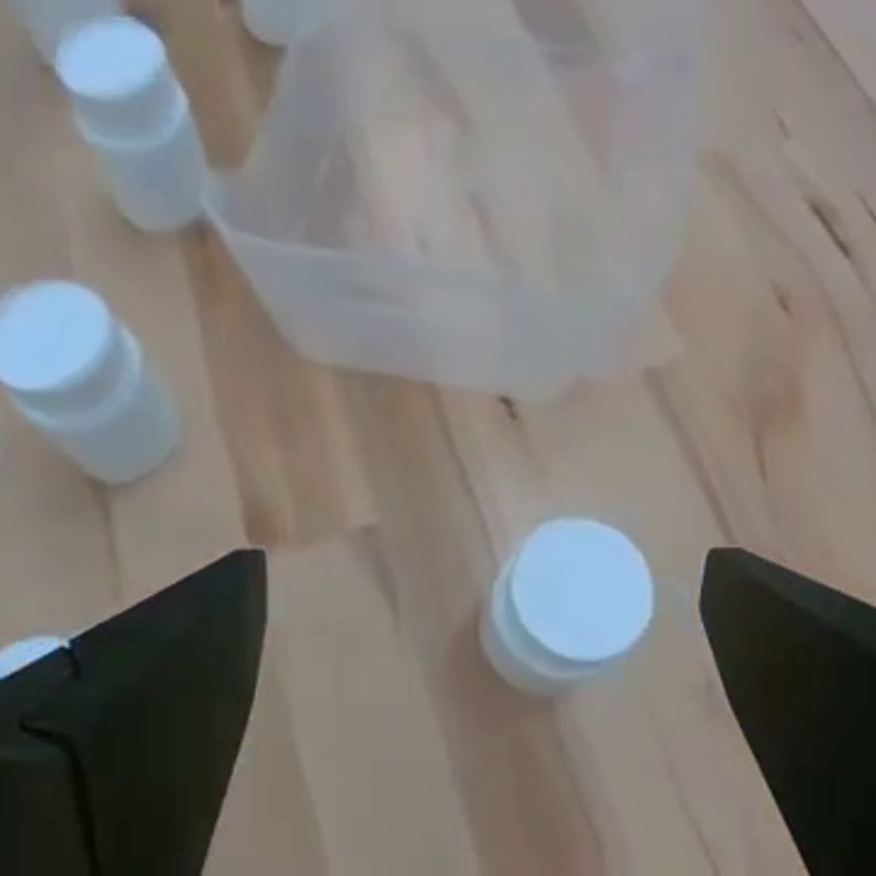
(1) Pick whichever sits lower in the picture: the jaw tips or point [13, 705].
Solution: point [13, 705]
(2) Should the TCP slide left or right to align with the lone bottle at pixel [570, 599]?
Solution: right
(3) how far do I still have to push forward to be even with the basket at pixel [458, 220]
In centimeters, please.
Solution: 23.6
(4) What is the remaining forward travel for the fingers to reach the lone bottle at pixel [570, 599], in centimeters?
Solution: 7.2
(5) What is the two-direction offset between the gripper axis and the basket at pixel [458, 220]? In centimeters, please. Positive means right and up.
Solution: [0.7, 2.8]
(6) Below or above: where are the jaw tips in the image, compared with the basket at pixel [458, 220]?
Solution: below
